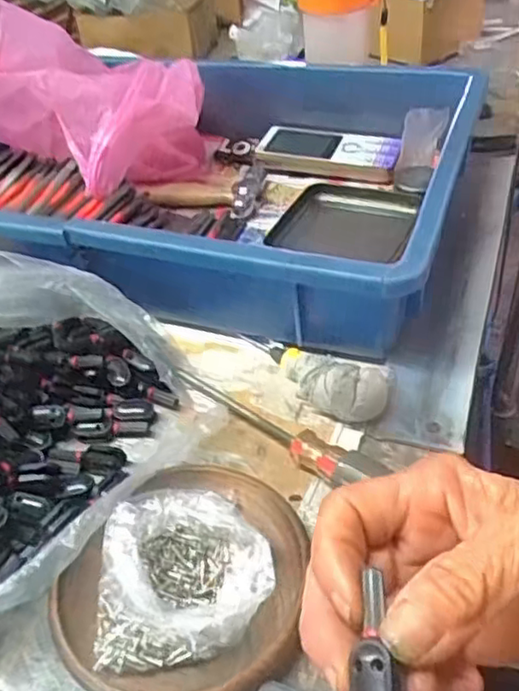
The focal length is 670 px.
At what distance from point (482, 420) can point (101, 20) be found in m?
0.781

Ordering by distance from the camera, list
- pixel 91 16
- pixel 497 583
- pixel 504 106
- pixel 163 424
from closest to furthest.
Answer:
pixel 497 583 < pixel 163 424 < pixel 504 106 < pixel 91 16

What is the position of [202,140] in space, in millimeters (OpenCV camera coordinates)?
(-52, -189, 615)

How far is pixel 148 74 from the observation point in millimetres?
472

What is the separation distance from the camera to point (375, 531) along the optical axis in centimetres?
21.5

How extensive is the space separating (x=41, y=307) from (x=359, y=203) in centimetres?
26.2

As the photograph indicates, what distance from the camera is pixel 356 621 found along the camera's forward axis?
0.190 meters

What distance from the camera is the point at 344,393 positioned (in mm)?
355

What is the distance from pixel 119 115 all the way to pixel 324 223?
0.574 feet

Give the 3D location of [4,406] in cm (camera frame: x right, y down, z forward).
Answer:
(-13.9, 3.3, 36.4)

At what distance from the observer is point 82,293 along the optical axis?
0.384 m

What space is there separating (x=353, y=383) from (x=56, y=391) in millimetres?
173

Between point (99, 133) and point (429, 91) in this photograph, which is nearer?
point (99, 133)

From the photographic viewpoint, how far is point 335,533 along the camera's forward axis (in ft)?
0.680

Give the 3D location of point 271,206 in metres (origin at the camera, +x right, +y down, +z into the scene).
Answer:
(0.009, -0.113, 0.543)

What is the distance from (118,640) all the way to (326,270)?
0.203m

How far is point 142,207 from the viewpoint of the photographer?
529 mm

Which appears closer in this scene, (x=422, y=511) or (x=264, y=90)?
(x=422, y=511)

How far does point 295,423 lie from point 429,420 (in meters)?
0.075

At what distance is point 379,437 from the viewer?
0.364 m

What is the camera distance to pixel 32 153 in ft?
1.767

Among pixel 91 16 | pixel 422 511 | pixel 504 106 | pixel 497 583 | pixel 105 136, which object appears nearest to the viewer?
pixel 497 583

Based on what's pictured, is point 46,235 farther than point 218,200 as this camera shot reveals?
No
